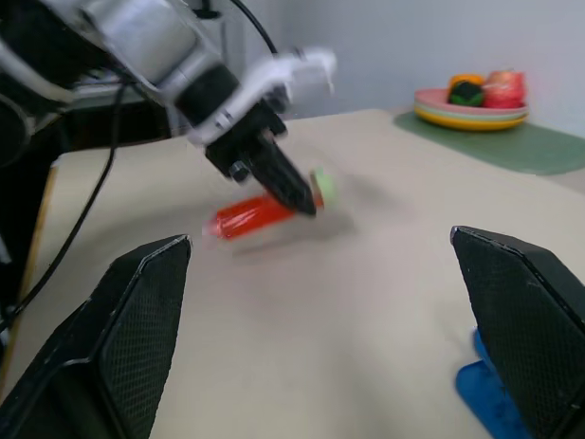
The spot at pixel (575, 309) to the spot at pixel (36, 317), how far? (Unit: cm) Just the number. 33.9
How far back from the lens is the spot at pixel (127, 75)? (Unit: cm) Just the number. 27.1
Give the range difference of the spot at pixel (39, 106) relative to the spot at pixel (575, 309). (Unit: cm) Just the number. 22.3
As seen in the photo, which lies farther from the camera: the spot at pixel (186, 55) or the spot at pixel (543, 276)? spot at pixel (186, 55)
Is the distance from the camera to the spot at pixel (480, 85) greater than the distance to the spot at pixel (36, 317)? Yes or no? Yes
